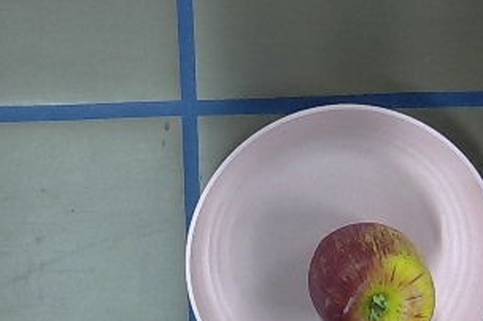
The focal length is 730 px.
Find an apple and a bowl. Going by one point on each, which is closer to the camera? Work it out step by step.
Apple: at (369, 277), depth ≈ 41.1 cm
Bowl: at (326, 169), depth ≈ 46.9 cm
Compare the depths: 41.1 < 46.9
Answer: apple
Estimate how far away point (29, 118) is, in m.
0.467
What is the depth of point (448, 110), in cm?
47.2
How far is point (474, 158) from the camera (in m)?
0.477
